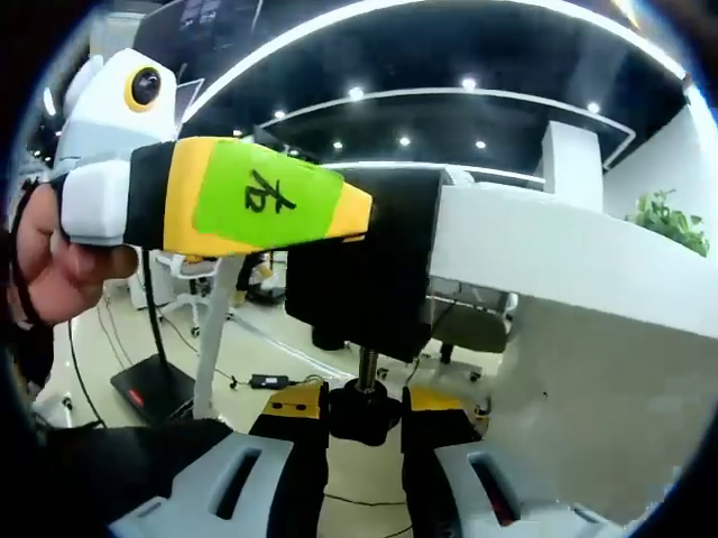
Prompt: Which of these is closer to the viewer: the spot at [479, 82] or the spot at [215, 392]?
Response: The spot at [215, 392]

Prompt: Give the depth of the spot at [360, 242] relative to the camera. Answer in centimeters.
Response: 6.5 cm

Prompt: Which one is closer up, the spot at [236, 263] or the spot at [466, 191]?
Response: The spot at [466, 191]

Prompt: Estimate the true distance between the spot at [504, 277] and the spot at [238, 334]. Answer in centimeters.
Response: 162.2 cm

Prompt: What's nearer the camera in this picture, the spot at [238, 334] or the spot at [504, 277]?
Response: The spot at [504, 277]

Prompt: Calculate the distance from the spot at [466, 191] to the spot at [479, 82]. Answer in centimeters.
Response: 330.7 cm

